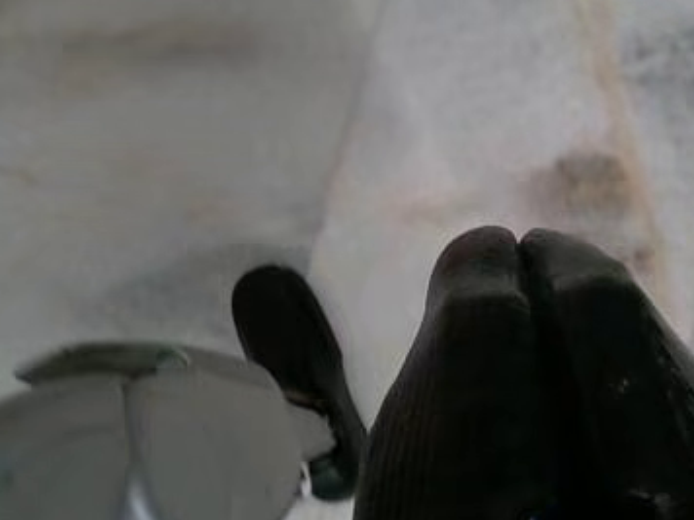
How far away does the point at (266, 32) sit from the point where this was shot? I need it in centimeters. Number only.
68.7
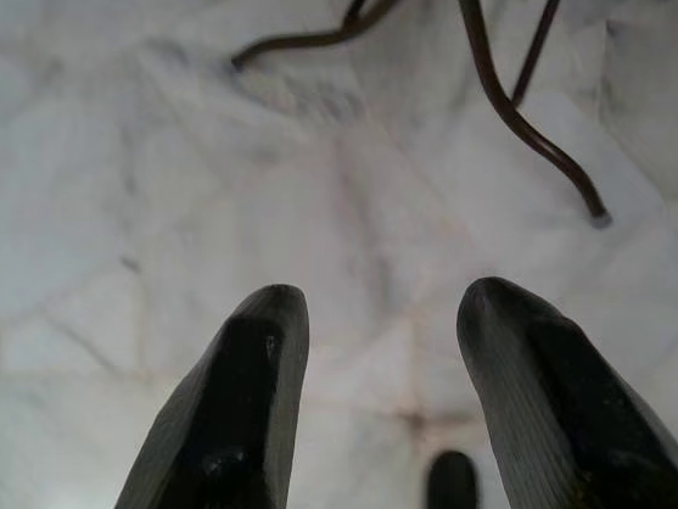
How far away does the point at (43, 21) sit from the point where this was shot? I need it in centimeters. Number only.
89.6
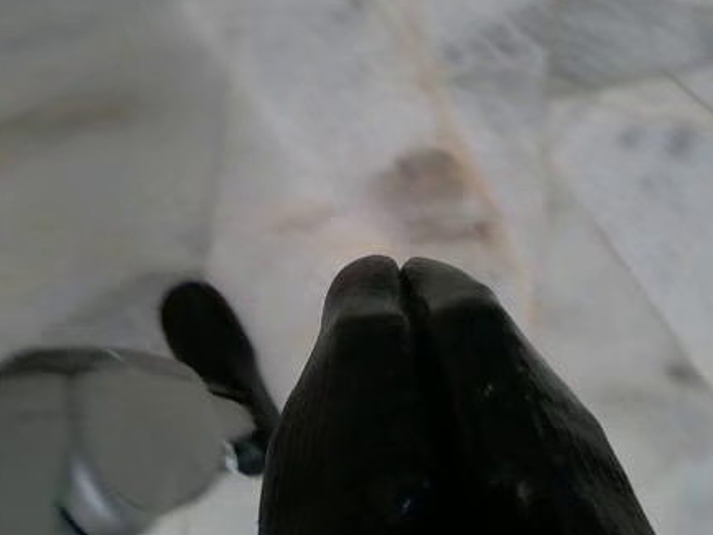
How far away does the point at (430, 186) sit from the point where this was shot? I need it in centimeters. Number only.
67.7
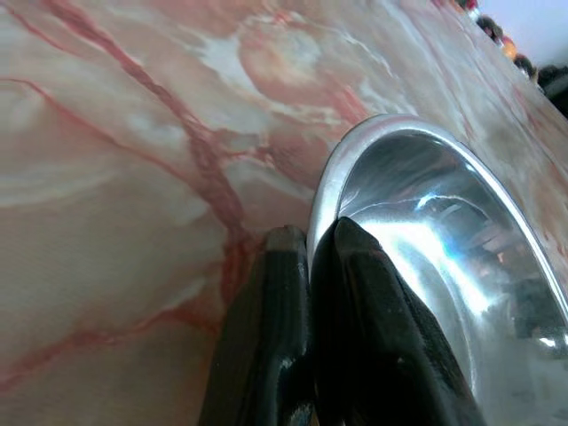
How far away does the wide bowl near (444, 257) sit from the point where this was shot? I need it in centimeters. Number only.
18.8
